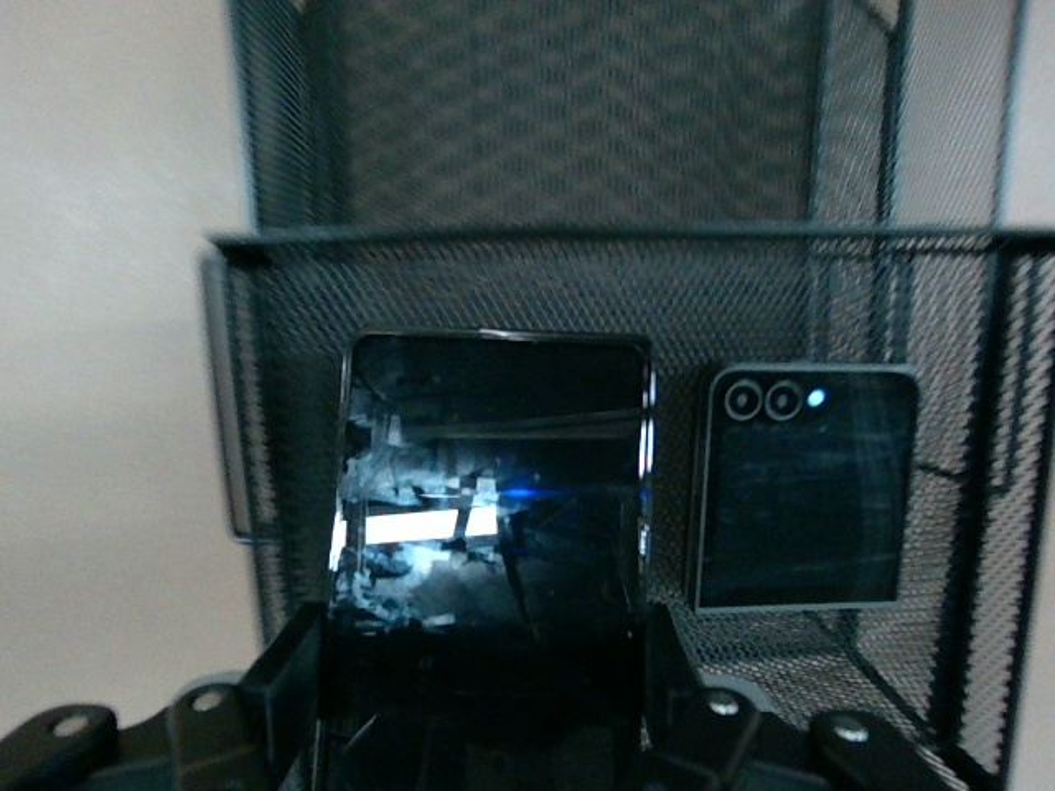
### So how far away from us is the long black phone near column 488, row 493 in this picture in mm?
162 mm

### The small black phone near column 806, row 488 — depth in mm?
208 mm

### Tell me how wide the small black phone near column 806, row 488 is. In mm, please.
73 mm

